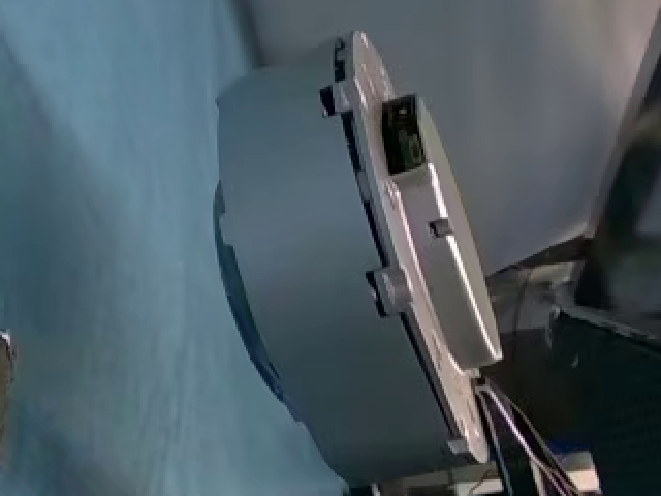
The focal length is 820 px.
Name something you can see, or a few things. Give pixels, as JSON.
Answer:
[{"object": "housing", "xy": [327, 271]}]

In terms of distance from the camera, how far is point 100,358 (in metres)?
0.209

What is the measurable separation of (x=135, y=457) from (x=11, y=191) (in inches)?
3.37

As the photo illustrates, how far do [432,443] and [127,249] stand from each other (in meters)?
0.138

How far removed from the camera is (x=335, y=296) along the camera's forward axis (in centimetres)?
11.9

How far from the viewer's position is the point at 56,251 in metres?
0.194

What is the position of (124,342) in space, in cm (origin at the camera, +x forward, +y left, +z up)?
(22.9, 5.8, -2.7)

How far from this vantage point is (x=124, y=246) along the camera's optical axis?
0.242 meters

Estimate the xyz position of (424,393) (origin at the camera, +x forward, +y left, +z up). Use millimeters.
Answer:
(126, -14, -22)

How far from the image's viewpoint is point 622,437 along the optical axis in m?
0.094

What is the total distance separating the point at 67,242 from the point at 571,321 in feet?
0.439

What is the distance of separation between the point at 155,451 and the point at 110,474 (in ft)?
0.129

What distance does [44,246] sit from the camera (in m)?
0.189

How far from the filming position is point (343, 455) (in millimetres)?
135

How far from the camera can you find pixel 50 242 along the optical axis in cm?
19.2
